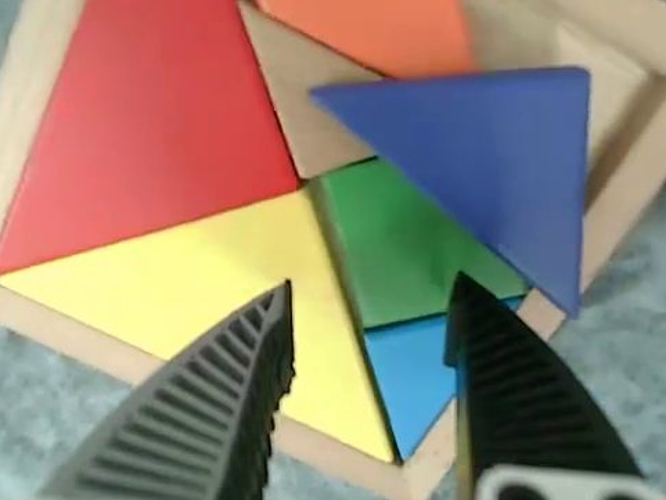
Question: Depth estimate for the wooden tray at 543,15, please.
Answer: Its depth is about 10.2 cm.

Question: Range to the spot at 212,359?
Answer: I'd say 10.1 cm.

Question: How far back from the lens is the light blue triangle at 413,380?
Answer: About 13.4 cm from the camera.

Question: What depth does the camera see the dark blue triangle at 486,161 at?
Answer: About 10.7 cm.

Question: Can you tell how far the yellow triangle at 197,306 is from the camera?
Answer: Roughly 12.5 cm.

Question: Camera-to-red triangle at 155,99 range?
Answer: Close to 10.7 cm.

